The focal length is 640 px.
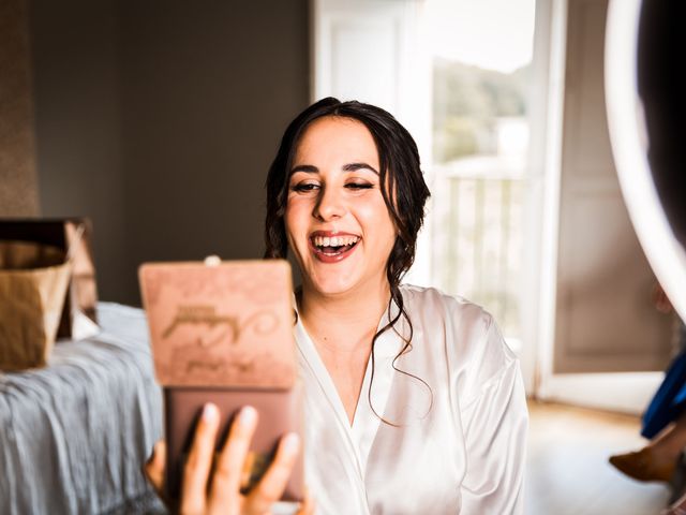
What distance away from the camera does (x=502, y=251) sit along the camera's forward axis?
481cm

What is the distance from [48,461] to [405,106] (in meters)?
2.38

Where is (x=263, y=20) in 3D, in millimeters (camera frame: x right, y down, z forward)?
(-450, -1332, 3604)

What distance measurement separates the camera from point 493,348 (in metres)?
1.00

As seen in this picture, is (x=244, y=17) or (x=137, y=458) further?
(x=244, y=17)

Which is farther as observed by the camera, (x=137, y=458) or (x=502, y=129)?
(x=502, y=129)

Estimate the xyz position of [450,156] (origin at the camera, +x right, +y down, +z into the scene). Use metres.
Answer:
(0.88, -0.83, 5.21)

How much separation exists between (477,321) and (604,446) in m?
2.13

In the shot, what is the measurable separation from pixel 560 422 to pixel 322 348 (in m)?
2.45

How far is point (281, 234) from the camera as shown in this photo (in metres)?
1.00

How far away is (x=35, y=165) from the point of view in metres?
3.51

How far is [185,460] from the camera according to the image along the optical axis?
0.55 meters

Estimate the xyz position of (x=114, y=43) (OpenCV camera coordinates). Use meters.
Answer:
(-1.41, -1.32, 3.94)

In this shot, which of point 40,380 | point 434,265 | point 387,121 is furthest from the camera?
point 434,265

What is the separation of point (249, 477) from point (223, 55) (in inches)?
140

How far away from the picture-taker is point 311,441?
35.7 inches

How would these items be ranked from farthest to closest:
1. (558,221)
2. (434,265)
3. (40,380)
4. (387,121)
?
(434,265) > (558,221) > (40,380) > (387,121)

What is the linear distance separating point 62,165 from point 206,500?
3555 millimetres

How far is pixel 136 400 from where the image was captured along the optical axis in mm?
1856

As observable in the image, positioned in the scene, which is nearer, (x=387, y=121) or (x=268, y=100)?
(x=387, y=121)

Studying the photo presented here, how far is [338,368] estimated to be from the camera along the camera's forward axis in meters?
0.98

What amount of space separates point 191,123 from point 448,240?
2.11m

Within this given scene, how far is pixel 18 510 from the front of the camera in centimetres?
155
